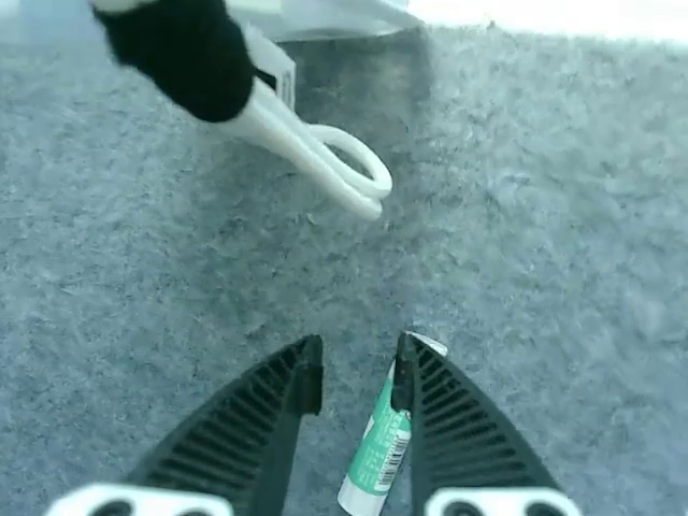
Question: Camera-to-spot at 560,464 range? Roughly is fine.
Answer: 20 centimetres

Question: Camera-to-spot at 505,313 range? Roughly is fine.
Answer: 21 centimetres

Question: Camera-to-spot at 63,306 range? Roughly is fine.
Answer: 28 centimetres

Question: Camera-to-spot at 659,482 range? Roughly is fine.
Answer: 19 centimetres

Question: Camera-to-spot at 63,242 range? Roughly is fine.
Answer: 28 centimetres

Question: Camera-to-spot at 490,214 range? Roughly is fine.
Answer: 22 centimetres

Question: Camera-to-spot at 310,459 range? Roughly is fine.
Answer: 23 centimetres

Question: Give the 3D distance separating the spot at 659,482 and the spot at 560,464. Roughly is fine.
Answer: 4 centimetres

